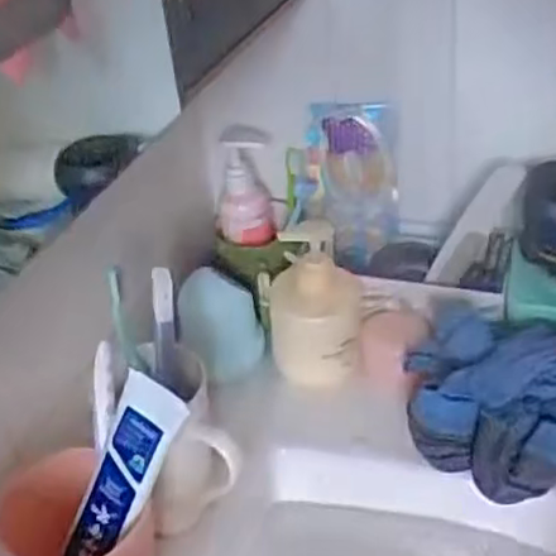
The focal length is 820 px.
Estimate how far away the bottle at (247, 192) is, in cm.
74.7
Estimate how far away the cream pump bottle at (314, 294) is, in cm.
67.3
